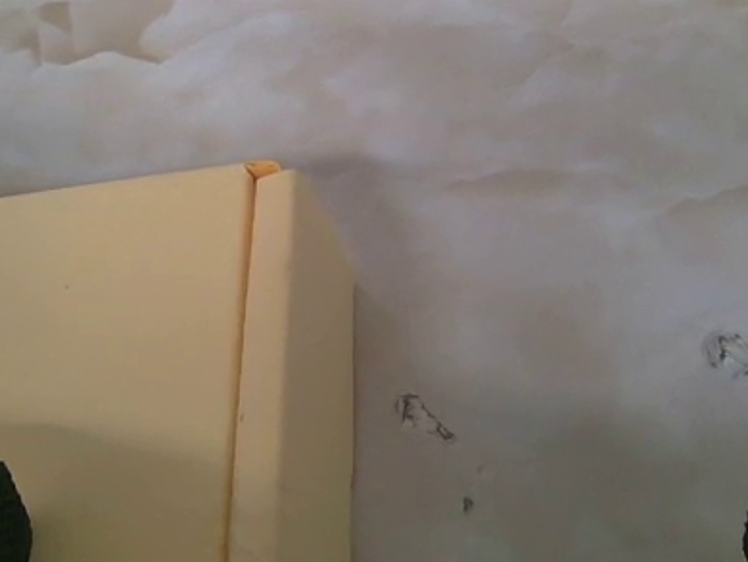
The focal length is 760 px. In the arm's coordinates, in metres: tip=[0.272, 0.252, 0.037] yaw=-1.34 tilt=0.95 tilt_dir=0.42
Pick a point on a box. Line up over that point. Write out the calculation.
Box: at (139, 342)
Spot straight below the gripper: (436, 528)
Gap right in the image ~ -0.035 m
Gap up in the image ~ 0.023 m
Image right, in the arm's axes = (cos(yaw), sin(yaw)) = (cos(-1.34), sin(-1.34)) = (0.229, -0.973)
Image up, in the arm's axes = (-sin(yaw), cos(yaw)) = (0.973, 0.229)
Move = gap right * image right + gap up * image up = -0.035 * (0.229, -0.973) + 0.023 * (0.973, 0.229) = (0.014, 0.039) m
New position = tip + move = (0.272, 0.252) + (0.014, 0.039) = (0.286, 0.291) m
Distance to move = sqrt(0.014**2 + 0.039**2) = 0.041 m
Lined up before the move (within 0.02 m)? 0.041 >= 0.02, so no
